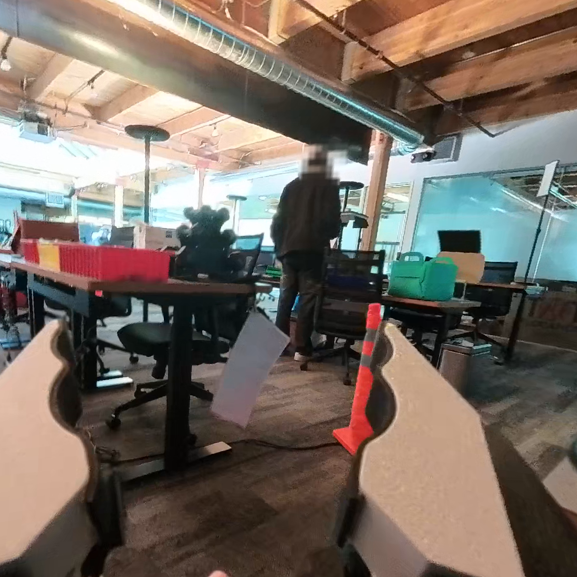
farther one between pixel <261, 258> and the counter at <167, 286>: Pixel <261, 258>
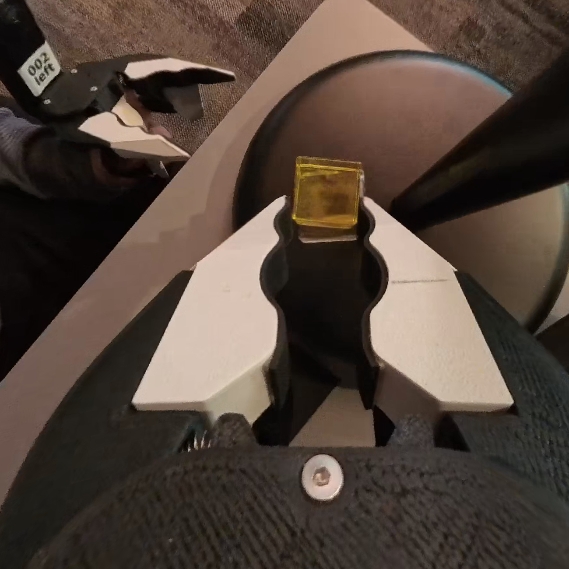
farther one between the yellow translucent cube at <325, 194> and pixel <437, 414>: The yellow translucent cube at <325, 194>
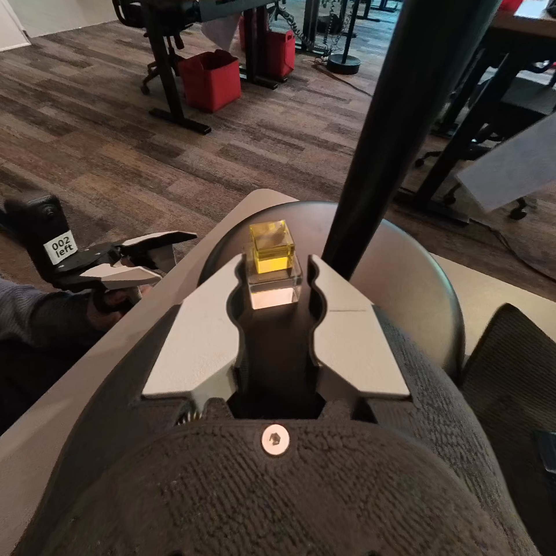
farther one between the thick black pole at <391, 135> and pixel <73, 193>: Pixel <73, 193>
